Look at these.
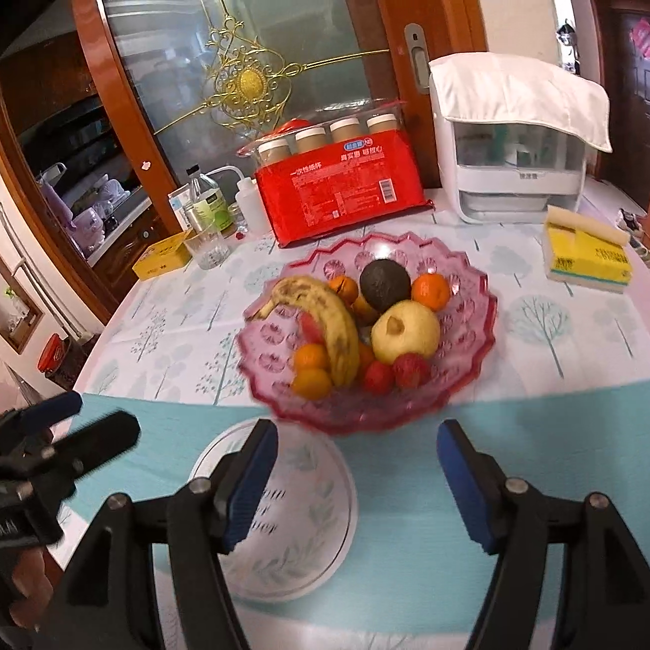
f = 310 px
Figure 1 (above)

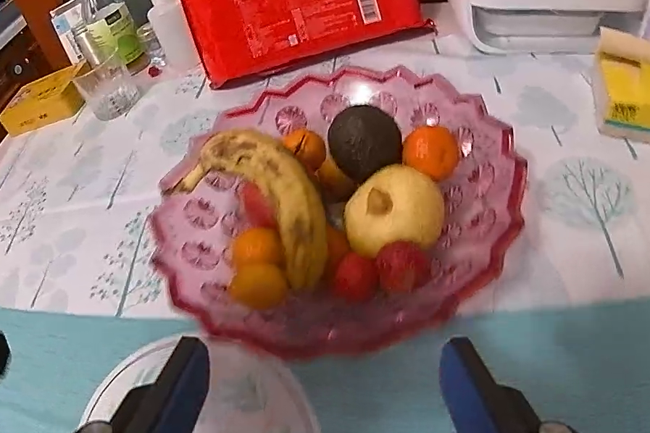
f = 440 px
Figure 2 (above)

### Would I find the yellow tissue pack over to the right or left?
Right

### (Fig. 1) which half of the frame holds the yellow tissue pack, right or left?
Right

